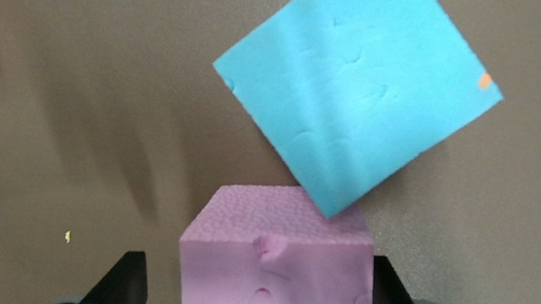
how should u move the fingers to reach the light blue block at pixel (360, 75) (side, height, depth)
Estimate: 1.3 inches to the right, 3.3 inches up and 2.0 inches back.

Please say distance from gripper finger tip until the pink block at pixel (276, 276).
2.0 inches away.

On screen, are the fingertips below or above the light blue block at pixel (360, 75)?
The fingertips appear below the light blue block at pixel (360, 75) in the picture.

